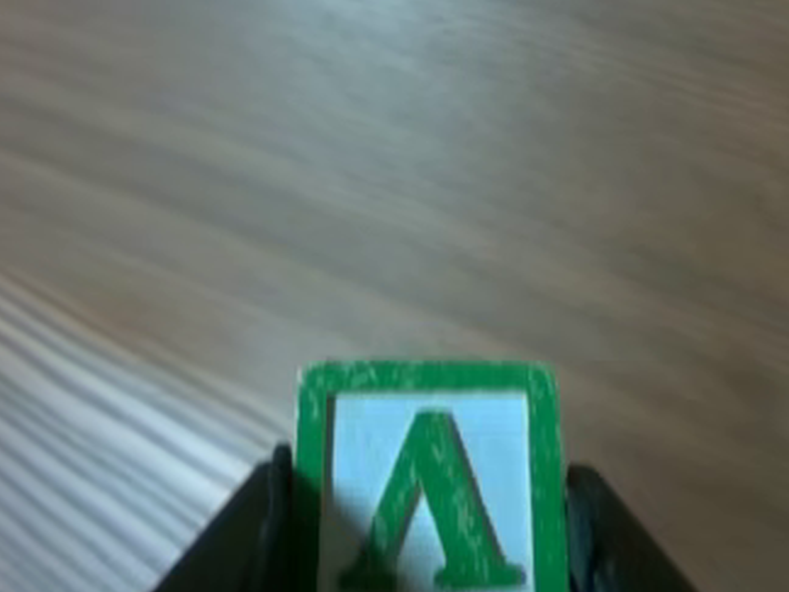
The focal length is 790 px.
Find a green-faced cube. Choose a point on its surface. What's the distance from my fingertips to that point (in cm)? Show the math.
Where the fingertips would meet: at (434, 502), depth ≈ 9.5 cm
Green-faced cube: at (429, 437), depth ≈ 8.5 cm
Forward = object depth - fingertip depth = 8.5 - 9.5 = -1.0 cm
Right of the fingertips ≈ 0.0 cm
Down from the fingertips ≈ -1.1 cm
Total distance = sqrt(forward^2 + right^2 + down^2) = sqrt((-1.0)^2 + 0.0^2 + (-1.1)^2) = 1.5 cm
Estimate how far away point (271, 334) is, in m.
0.18
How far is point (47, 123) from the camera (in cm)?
20.3
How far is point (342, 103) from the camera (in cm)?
17.5
